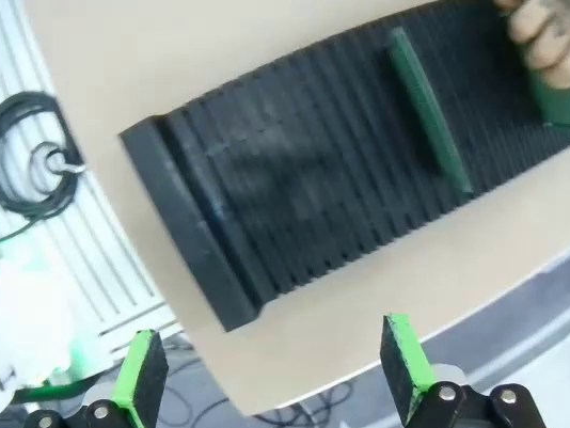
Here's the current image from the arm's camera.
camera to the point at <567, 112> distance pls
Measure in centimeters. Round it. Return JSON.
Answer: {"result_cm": 27}
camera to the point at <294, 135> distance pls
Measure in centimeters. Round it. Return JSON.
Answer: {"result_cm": 30}
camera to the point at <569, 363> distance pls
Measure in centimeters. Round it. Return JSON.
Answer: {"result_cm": 119}
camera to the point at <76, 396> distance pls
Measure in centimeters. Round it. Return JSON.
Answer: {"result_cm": 48}
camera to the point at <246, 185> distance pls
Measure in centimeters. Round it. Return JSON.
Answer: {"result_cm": 30}
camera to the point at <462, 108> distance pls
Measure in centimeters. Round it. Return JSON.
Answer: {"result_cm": 30}
